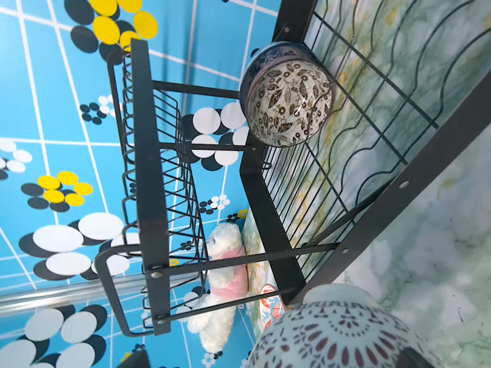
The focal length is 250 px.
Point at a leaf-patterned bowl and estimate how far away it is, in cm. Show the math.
Location: (285, 94)
Edges: (245, 116), (325, 71)
Size in the image = √((325 − 245)² + (116 − 71)²) = 92 px
Physical size ≈ 10.9 cm
Depth = focal length × physical size / size in the image = 250 × 10.9 / 92 = 29.6 cm
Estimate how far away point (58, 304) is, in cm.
71.1
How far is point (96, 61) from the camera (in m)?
0.395
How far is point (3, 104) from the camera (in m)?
0.395
